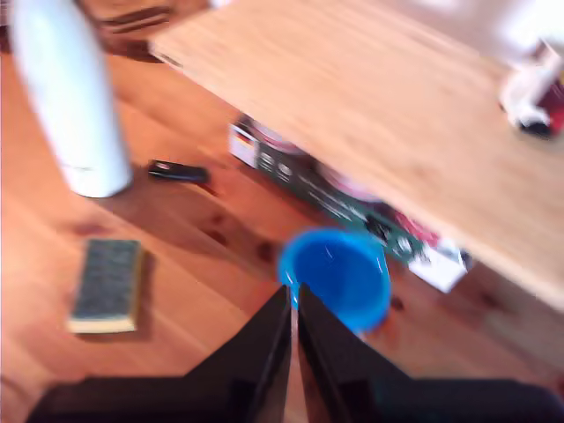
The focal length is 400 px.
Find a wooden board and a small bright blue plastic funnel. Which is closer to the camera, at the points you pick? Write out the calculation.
Wooden board: at (389, 100), depth ≈ 41.4 cm
Small bright blue plastic funnel: at (341, 264), depth ≈ 31.5 cm
Depths: 31.5 < 41.4
Answer: small bright blue plastic funnel
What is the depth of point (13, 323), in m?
0.369
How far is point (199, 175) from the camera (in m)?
0.495
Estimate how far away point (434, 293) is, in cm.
44.8
